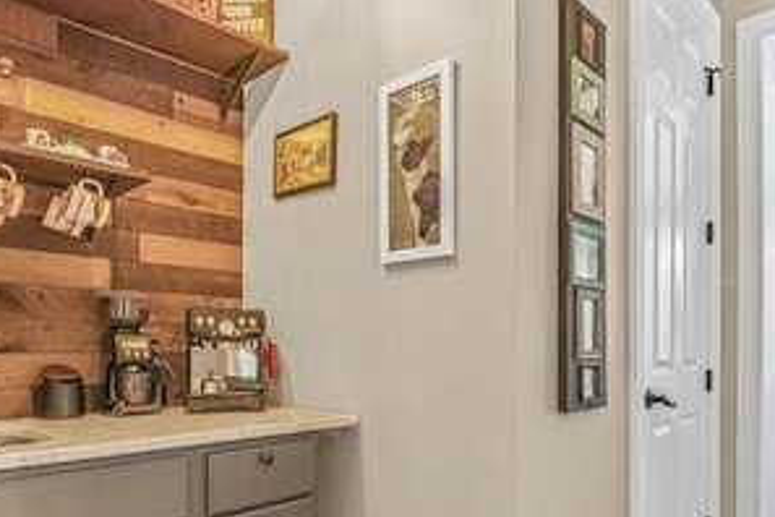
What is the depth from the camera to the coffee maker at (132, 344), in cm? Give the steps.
Edge pixels: (135, 292), (140, 414)
Actual span across the view ≈ 36.3 cm
Apparent span = √((140 - 135)² + (414 - 292)²) = 122 px
Focal length ≈ 650 px
Depth = focal length · actual span / apparent span = 650 · 36.3 / 122 = 193.4 cm
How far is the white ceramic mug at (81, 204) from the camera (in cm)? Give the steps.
Edge pixels: (45, 210), (112, 210)
Actual span across the view ≈ 19.0 cm
Apparent span = 112 - 45 = 67 px
Depth = focal length · actual span / apparent span = 650 · 19.0 / 67 = 184.3 cm
